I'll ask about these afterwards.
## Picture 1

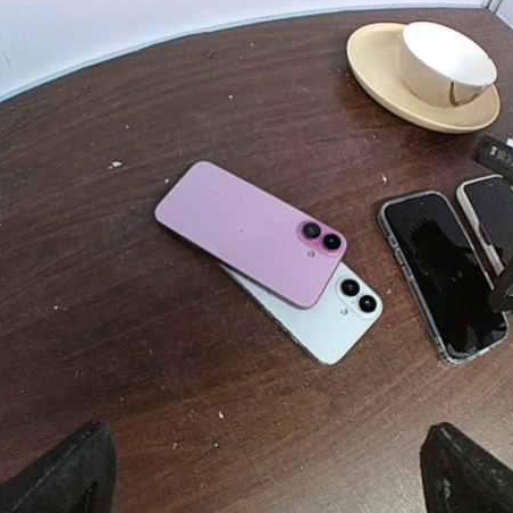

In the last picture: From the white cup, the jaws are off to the left as seen in the photo.
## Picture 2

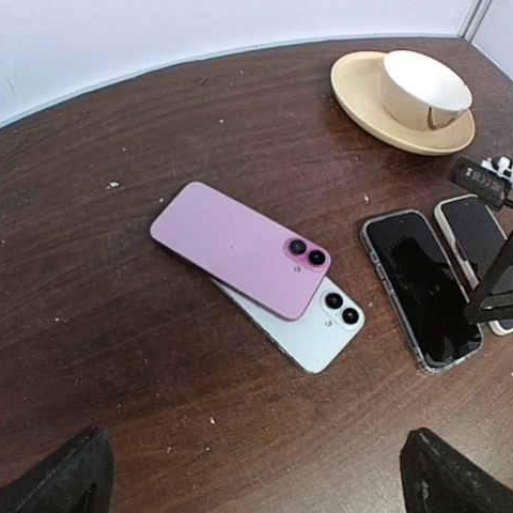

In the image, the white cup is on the right.
